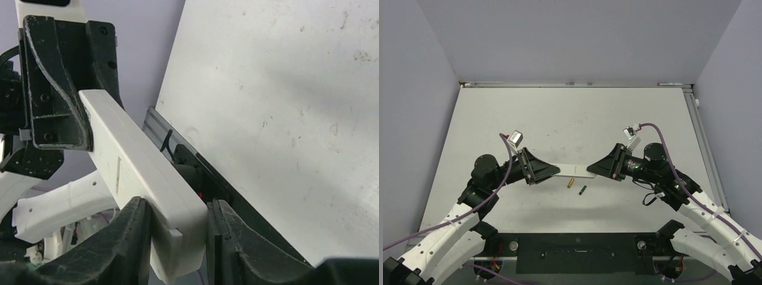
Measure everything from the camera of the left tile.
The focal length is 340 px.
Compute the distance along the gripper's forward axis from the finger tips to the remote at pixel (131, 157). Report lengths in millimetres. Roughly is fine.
23 mm.
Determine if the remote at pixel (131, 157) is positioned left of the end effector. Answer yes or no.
Yes.
